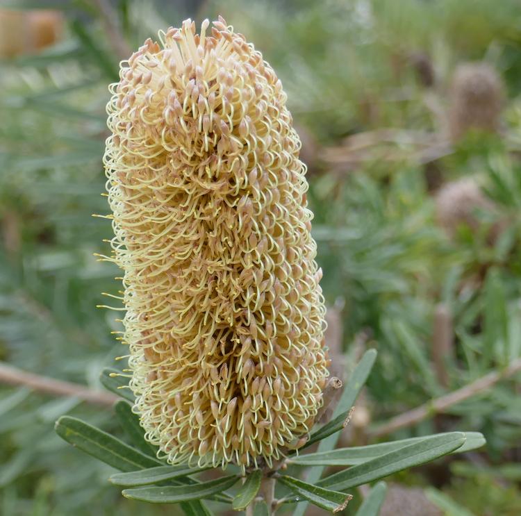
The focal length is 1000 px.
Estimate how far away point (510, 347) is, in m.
0.298
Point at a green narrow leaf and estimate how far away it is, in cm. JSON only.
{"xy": [376, 451], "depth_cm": 22.1}
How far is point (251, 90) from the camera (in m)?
0.204
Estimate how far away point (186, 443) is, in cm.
21.9
